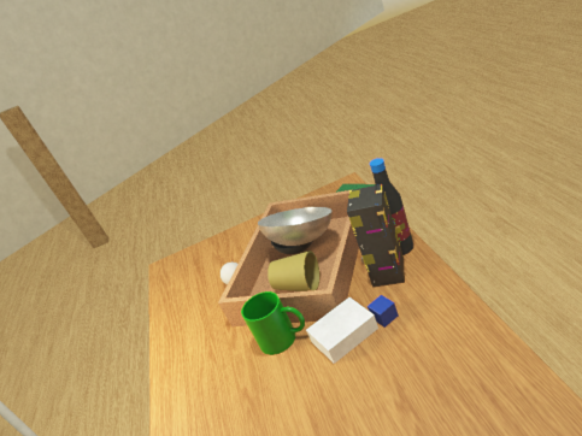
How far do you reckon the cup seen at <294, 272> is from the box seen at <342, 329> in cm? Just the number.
18.5

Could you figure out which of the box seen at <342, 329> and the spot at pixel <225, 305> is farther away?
spot at pixel <225, 305>

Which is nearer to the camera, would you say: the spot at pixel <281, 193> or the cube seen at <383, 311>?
cube seen at <383, 311>

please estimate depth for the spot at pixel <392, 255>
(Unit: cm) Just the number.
99.2

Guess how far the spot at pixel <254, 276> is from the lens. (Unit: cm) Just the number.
120.8

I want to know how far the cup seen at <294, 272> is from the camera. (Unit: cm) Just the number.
106.0

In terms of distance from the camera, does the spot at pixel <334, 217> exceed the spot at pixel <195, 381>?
Yep

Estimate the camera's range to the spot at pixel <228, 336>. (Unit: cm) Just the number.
108.6

